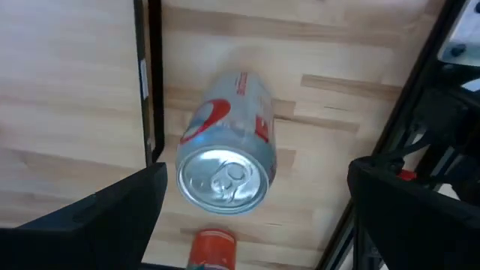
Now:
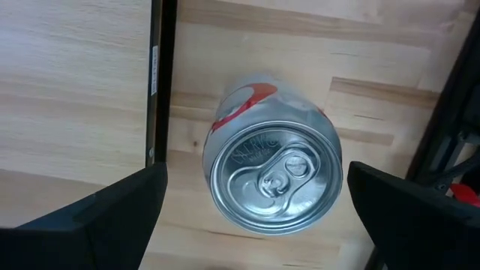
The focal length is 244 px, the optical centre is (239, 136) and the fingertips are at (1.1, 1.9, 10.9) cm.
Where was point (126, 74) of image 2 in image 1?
[121, 85]
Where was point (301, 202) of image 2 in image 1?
[242, 195]
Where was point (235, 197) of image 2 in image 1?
[197, 191]
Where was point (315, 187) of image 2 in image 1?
[251, 186]
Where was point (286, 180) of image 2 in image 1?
[229, 182]
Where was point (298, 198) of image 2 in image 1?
[239, 193]
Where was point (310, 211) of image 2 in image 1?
[249, 201]
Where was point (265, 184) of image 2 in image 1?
[215, 184]
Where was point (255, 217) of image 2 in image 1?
[212, 203]
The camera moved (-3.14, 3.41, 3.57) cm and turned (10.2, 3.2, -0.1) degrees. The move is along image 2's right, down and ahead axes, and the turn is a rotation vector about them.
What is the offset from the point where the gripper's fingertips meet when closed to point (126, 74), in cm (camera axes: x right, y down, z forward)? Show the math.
Same point in image 1: (121, 85)
Lens distortion: small
Corrected for the turn = (121, 85) rotated by (-10.2, -3.2, 0.1) degrees = (106, 128)
Shift in y = 128 − 74 = 54 px
Pixels from centre = 128 − 136 = -8 px
Depth = (focal length × move down − pixels from centre × move ahead) ÷ shift = (244 × 3.41 − (-8) × 3.57) ÷ 54 = (832.04 − (-28.56)) ÷ 54 = 860.6 ÷ 54 = 15.9 cm
Right of the camera = (x − centre x) × depth ÷ focal length = (126 − 239) × 15.9 ÷ 244 = -7.4 cm
Down from the camera = (y − centre y) × depth ÷ focal length = (74 − 136) × 15.9 ÷ 244 = -4.0 cm
Offset = (right, down, depth) − fingertips = (-7.4, -4.0, 15.9) − (1.1, 1.9, 10.9) = (-8.5, -5.9, 5.0) cm
Between the fingers? no
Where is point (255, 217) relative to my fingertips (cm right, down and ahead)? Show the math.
Same point in image 1: (212, 203)
Lens distortion: small
Corrected for the turn = (212, 203) rotated by (-10.2, -3.2, 0.1) degrees = (196, 253)
Shift in x = 196 − 255 = -59 px
Pixels from centre = 196 − 239 = -43 px
Depth = (focal length × move right − pixels from centre × move ahead) ÷ shift = (244 × (-3.14) − (-43) × 3.57) ÷ (-59) = (-766.16 − (-153.51)) ÷ (-59) = -612.65 ÷ (-59) = 10.4 cm
Right of the camera = (x − centre x) × depth ÷ focal length = (255 − 239) × 10.4 ÷ 244 = 0.7 cm
Down from the camera = (y − centre y) × depth ÷ focal length = (217 − 136) × 10.4 ÷ 244 = 3.5 cm
Offset = (right, down, depth) − fingertips = (0.7, 3.5, 10.4) − (1.1, 1.9, 10.9) = (-0.4, 1.6, -0.5) cm
Between the fingers? maybe
